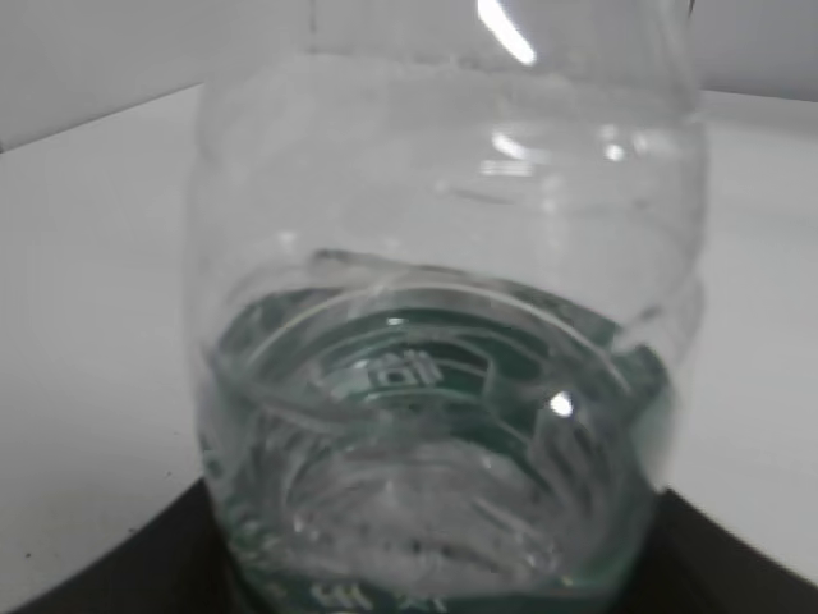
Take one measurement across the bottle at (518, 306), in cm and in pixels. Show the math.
Real span ~ 21.0 cm
Edges: (187, 306), (701, 306)
Span in the image = 701 - 187 = 514 px
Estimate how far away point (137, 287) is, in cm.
26.7
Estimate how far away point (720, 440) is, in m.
0.20
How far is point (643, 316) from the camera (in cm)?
25.4
